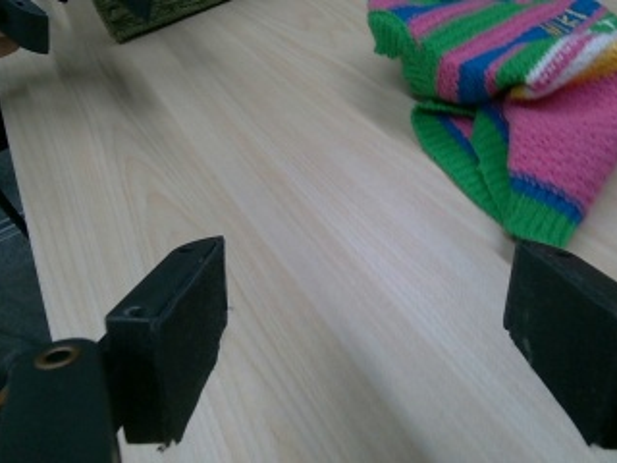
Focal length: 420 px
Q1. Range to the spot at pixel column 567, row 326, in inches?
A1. It's 2.9 inches away.

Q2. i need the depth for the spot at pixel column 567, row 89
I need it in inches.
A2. Approximately 8.0 inches.

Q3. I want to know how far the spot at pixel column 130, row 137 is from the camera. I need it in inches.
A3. I'd estimate 11.3 inches.

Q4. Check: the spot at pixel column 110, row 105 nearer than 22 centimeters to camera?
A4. no

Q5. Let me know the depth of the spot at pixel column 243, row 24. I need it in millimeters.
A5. About 364 millimeters.

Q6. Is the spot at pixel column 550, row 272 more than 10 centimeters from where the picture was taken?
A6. no

